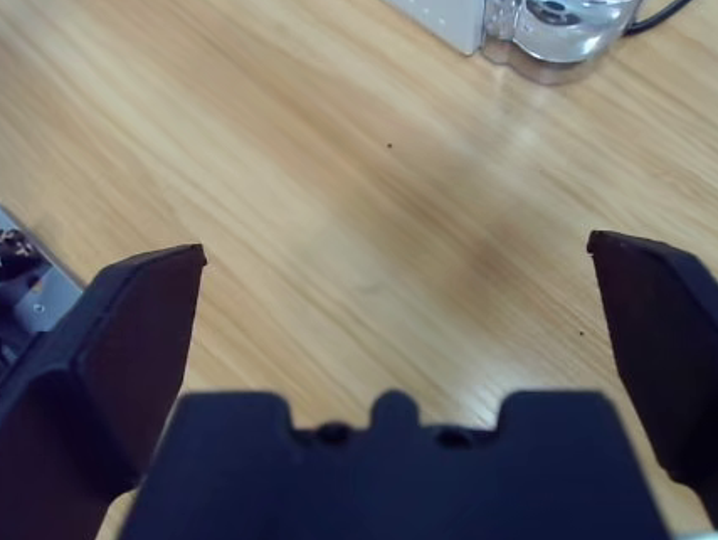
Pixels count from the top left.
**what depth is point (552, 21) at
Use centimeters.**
It's 24.9 centimeters away.

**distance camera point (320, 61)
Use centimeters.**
It's roughly 33.1 centimeters from the lens.

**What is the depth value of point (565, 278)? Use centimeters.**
It's roughly 28.2 centimeters from the lens.

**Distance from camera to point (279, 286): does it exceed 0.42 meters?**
no

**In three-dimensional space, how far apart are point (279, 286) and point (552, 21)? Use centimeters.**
Approximately 21.0 centimeters.

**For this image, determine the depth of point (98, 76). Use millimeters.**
Somewhere near 358 millimeters.

